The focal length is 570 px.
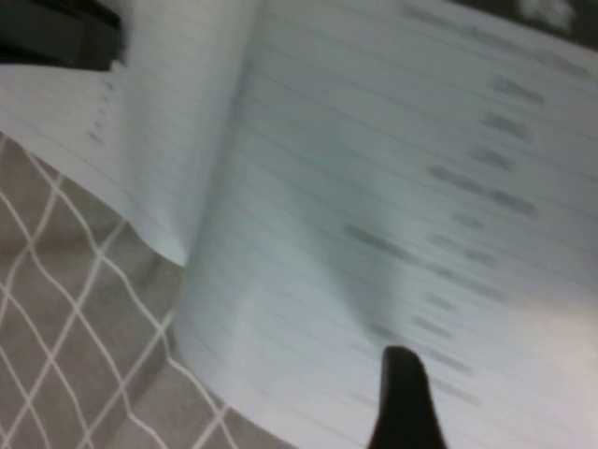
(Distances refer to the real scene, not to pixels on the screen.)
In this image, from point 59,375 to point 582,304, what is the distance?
0.846ft

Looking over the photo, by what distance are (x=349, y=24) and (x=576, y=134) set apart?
0.226ft

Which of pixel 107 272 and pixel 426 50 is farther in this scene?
pixel 107 272

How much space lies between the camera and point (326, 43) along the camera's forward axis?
0.17 meters

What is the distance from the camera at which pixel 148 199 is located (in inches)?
9.46

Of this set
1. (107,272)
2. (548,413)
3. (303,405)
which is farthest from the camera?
(107,272)

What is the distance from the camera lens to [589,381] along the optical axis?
0.464 feet

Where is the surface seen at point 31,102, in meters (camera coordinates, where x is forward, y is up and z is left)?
(0.284, 0.067, 0.132)

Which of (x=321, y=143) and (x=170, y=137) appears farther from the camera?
(x=170, y=137)

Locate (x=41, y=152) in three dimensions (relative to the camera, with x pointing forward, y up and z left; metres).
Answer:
(0.285, 0.042, 0.127)

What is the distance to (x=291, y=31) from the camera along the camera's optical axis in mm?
177

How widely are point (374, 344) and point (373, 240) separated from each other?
0.103 feet

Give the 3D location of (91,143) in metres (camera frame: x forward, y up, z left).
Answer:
(0.260, 0.042, 0.094)

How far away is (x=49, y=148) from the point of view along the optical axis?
0.28 m

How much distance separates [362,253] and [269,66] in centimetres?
6.8

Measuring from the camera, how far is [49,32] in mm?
219

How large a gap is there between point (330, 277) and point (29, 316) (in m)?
0.21

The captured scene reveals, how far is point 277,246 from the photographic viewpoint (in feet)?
0.61

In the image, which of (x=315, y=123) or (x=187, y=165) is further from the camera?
(x=187, y=165)

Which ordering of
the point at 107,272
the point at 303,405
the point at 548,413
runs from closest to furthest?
the point at 548,413 → the point at 303,405 → the point at 107,272

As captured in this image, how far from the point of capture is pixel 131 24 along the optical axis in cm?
23.3

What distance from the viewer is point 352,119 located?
165 mm

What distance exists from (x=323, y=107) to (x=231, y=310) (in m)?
0.08
